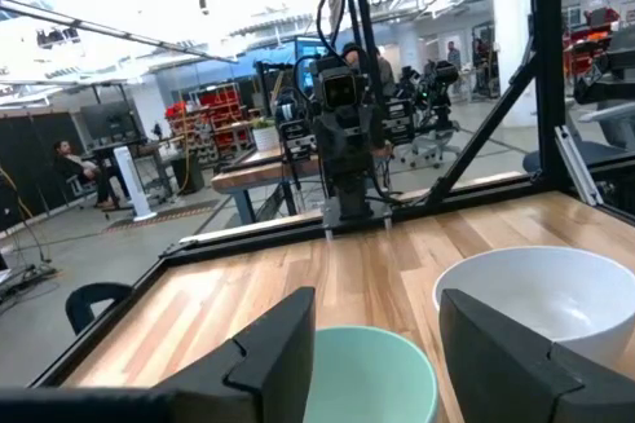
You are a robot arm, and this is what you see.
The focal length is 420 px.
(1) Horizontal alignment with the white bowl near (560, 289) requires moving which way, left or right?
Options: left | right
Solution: right
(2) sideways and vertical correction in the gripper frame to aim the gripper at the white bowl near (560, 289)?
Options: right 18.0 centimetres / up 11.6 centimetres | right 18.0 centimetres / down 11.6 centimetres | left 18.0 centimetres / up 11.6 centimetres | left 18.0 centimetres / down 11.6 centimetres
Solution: right 18.0 centimetres / down 11.6 centimetres
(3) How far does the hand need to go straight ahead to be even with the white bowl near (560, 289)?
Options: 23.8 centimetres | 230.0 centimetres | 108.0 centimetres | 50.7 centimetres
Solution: 23.8 centimetres
